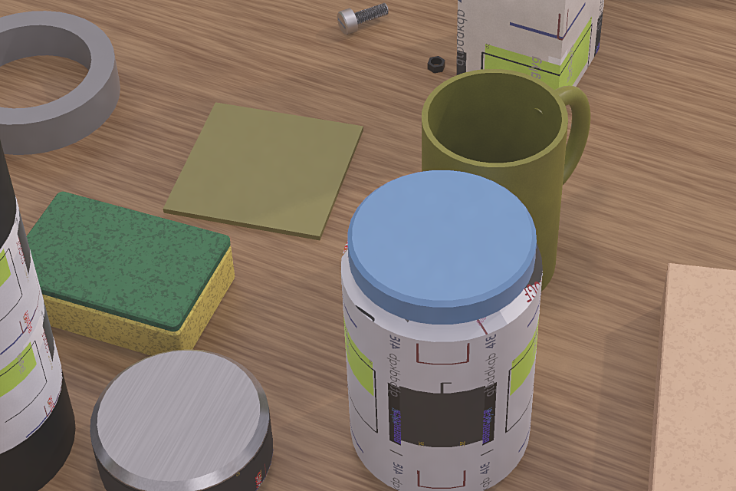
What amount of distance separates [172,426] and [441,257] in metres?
0.165

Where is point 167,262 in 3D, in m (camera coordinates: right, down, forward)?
(-0.104, 0.009, 0.818)

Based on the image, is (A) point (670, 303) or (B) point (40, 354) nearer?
(B) point (40, 354)

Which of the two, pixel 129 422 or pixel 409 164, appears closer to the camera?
pixel 129 422

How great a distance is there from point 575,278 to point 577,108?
0.299 feet

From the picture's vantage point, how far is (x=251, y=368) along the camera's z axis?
810 millimetres

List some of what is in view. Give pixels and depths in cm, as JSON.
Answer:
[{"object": "nut", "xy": [436, 61], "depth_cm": 96.8}, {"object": "jar", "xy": [441, 331], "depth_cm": 66.1}]

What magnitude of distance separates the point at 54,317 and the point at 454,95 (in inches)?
9.31

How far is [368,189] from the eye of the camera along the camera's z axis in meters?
0.897

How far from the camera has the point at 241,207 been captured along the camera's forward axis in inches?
34.84

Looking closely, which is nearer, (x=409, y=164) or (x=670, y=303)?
(x=670, y=303)

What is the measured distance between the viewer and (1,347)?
2.257 ft

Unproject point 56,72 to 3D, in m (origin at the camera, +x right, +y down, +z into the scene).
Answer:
(-0.192, -0.106, 0.974)

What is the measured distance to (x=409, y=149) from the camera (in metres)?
0.918

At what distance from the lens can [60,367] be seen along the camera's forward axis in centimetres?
75.6

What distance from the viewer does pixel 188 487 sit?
0.722 m

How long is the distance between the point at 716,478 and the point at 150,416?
0.864ft

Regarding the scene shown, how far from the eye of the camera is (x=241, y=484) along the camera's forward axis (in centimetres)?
73.9
